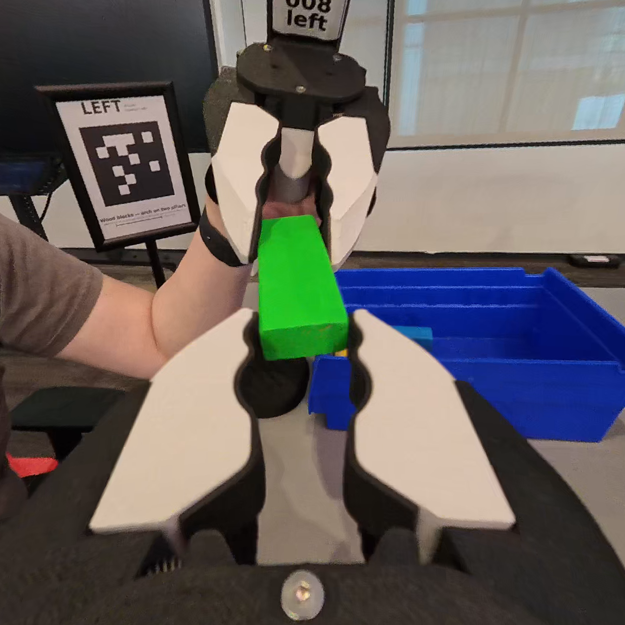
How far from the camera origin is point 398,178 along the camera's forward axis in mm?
2722

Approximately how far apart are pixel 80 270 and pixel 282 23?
1.017ft

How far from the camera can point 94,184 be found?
2.598 feet

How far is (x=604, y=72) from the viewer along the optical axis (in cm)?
235.7

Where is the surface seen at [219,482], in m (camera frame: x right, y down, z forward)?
(-0.017, 0.032, 0.067)

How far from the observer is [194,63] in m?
1.238

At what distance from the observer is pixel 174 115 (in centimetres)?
82.2

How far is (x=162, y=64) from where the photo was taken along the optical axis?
1.247 metres

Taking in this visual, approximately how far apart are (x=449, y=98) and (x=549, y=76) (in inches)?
22.81

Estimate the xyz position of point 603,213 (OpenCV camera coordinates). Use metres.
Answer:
(1.976, -0.657, 2.617)

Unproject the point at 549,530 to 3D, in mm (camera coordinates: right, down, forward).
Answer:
(39, 36, 60)

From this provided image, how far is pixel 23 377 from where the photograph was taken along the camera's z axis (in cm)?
172.9

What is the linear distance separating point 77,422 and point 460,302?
597 mm

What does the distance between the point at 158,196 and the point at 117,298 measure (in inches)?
20.95

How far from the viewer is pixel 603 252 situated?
272.2 cm

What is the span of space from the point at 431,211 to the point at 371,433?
2.933 metres

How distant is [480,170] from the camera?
262.3 centimetres

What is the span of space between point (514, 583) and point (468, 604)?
0.036 ft
